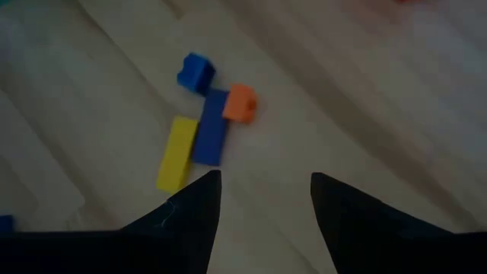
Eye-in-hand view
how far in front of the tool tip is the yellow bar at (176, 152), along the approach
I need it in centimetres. Around 12.8 centimetres forward.
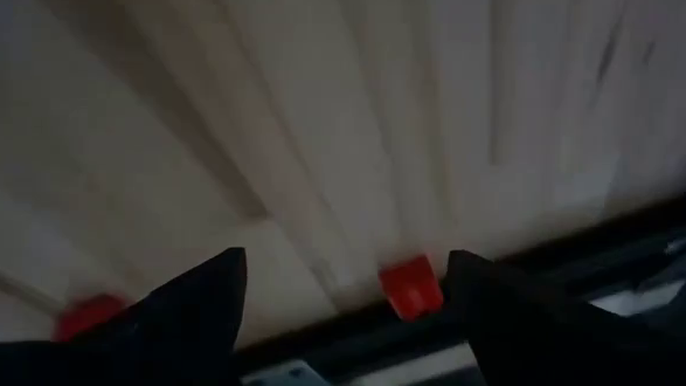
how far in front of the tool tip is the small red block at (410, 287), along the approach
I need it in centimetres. Around 10.4 centimetres forward.
